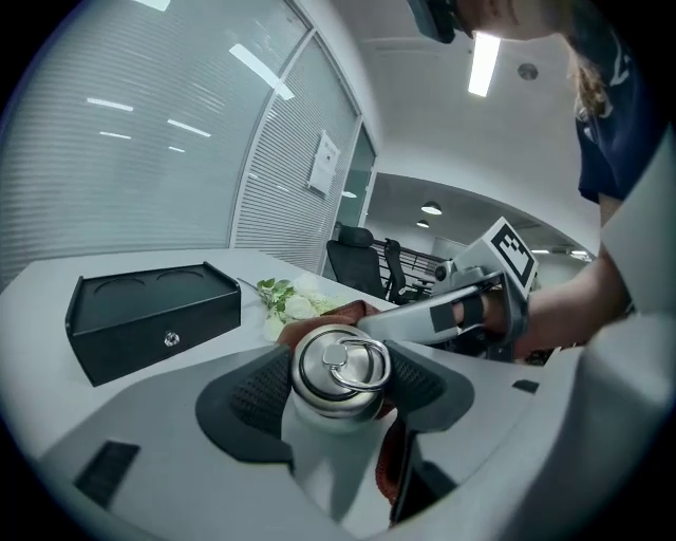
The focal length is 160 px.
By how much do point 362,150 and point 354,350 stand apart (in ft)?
8.025

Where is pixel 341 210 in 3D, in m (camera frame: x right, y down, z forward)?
(0.061, -0.681, 1.885)

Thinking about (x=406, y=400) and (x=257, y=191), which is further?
(x=257, y=191)

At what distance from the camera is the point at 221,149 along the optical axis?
539 mm

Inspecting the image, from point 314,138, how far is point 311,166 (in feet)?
0.715

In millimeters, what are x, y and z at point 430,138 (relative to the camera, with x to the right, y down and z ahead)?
(1592, -2170, 2044)

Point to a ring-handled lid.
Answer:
[341, 364]

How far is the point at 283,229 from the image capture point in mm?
1108

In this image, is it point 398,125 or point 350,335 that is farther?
point 398,125

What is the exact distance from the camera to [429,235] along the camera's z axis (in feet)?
11.301

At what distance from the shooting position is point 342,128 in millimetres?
1279

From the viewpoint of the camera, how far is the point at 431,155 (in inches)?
82.43

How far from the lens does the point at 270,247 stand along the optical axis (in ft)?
3.446

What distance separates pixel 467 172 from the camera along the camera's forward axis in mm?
1894

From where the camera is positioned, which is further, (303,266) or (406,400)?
(303,266)

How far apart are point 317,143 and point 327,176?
321 mm

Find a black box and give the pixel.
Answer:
[148,317]

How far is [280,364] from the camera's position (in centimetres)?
7.0

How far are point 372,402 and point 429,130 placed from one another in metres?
3.492
